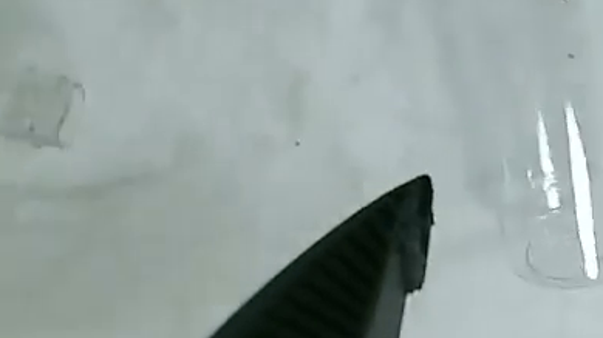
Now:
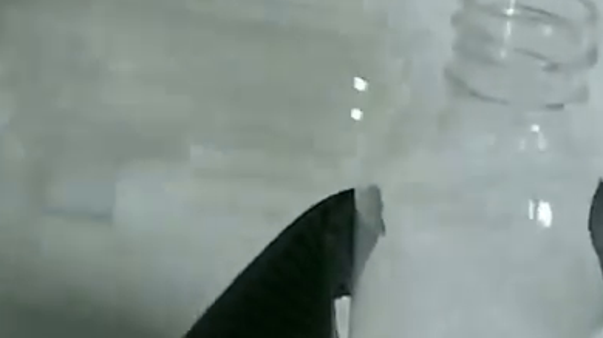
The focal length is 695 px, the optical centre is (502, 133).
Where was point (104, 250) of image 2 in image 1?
out of view
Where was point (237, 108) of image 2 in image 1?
out of view
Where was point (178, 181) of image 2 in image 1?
out of view
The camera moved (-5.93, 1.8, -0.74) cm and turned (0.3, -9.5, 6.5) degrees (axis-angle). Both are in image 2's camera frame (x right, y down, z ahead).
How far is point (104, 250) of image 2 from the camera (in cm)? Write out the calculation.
Same point in image 1: out of view, so can't triangulate
Depth by eye ≈ 22.8 cm
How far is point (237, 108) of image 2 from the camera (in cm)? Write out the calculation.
Same point in image 1: out of view, so can't triangulate
Depth by eye ≈ 21.7 cm
